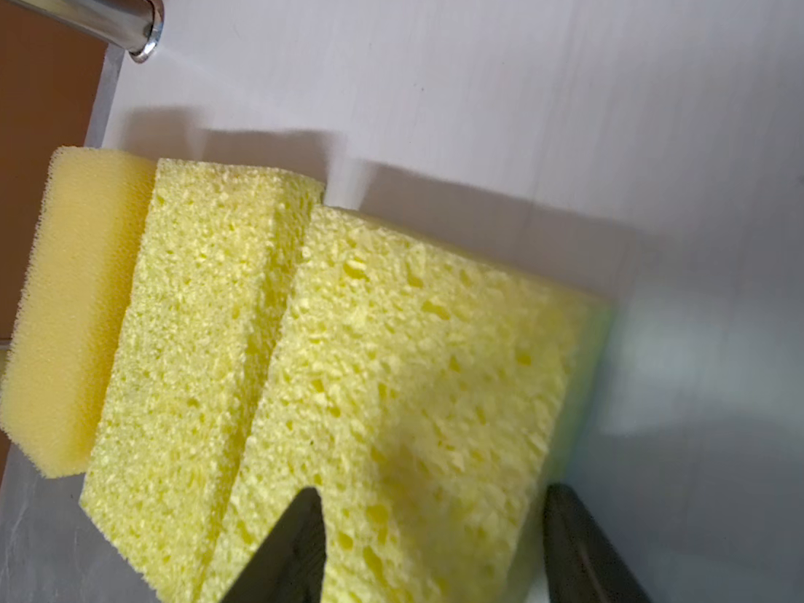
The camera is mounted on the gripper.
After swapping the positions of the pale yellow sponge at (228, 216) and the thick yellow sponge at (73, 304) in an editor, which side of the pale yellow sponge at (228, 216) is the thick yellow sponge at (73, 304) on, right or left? right
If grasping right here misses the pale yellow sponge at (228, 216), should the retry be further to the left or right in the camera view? left
